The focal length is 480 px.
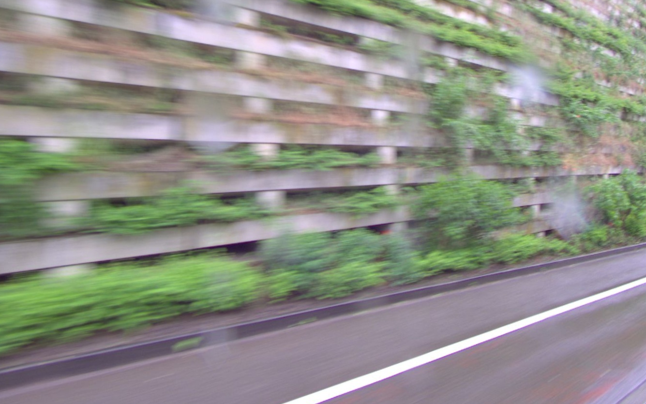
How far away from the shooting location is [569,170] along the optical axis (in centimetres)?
1197

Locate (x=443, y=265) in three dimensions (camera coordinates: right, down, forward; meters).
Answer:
(1.68, 0.86, 6.71)

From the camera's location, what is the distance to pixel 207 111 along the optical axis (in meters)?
5.68

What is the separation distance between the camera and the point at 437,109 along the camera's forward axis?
8.58 metres

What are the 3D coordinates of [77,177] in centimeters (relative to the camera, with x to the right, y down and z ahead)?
(-237, -23, 468)

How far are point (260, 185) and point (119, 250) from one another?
186 centimetres

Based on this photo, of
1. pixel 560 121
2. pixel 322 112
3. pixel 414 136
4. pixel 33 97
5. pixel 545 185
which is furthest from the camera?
pixel 560 121

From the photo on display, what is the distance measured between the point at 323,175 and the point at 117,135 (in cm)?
279

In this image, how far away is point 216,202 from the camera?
18.0 feet

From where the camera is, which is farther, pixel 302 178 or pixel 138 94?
pixel 302 178

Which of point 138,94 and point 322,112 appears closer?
point 138,94

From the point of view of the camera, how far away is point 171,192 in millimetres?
5226

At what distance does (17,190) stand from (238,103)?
2.71 meters

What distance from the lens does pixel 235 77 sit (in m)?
6.01

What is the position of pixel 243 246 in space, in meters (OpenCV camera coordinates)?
(-1.02, 0.54, 6.20)

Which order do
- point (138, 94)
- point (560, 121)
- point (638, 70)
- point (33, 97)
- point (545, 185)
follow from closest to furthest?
1. point (33, 97)
2. point (138, 94)
3. point (545, 185)
4. point (560, 121)
5. point (638, 70)

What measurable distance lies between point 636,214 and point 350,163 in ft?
31.3

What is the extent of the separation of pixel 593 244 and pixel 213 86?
26.8ft

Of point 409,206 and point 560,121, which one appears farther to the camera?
point 560,121

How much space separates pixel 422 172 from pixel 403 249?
7.02 feet

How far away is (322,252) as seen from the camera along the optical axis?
5.42 metres

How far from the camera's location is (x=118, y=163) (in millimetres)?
4930

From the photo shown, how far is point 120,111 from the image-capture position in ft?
16.4
